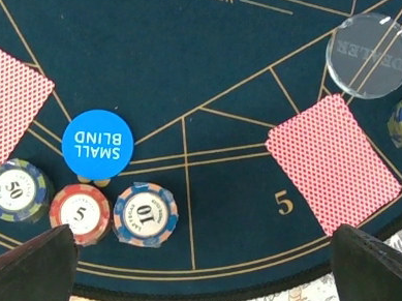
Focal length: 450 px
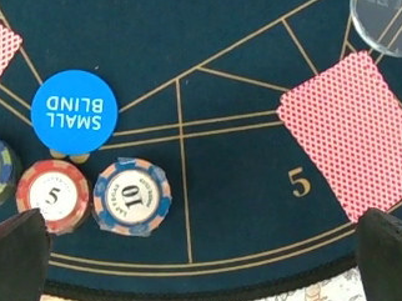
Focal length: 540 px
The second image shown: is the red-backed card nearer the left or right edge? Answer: Right
